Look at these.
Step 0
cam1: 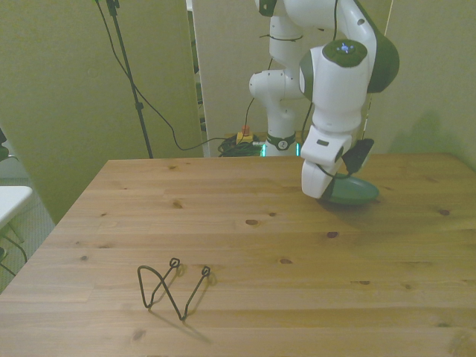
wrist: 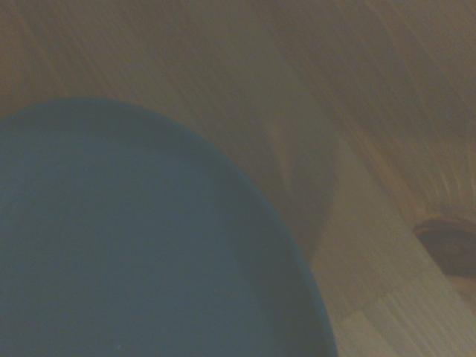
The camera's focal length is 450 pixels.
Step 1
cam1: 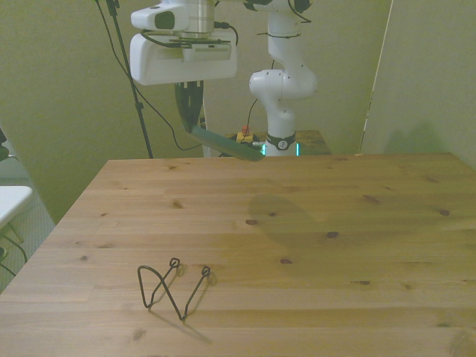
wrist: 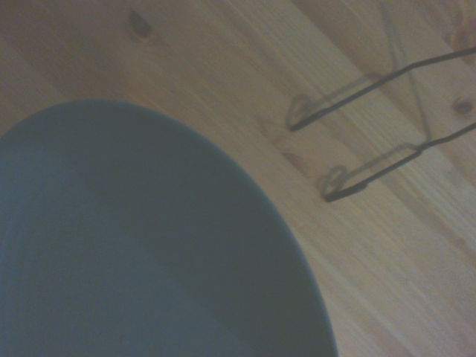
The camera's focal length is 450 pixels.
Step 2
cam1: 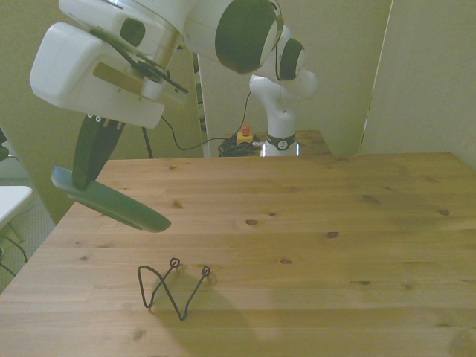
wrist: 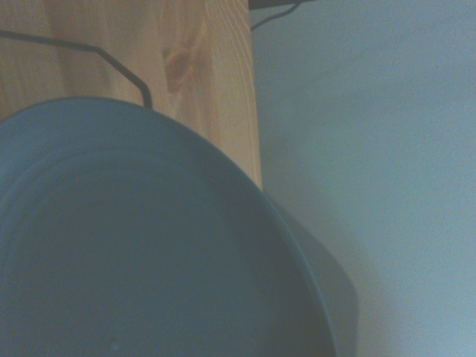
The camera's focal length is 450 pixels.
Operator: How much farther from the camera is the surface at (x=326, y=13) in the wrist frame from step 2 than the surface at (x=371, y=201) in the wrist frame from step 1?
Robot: 27.3 centimetres.
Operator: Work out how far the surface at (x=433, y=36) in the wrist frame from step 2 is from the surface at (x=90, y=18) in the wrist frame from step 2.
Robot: 43.1 centimetres.
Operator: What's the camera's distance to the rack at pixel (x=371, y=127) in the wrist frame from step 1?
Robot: 41.6 centimetres.
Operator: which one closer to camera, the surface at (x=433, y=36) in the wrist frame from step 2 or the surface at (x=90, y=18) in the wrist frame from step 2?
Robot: The surface at (x=90, y=18) in the wrist frame from step 2.
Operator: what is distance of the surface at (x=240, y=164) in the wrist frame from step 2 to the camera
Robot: 43.9 centimetres.
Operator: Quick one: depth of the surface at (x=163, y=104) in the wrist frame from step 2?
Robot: 38.0 centimetres.
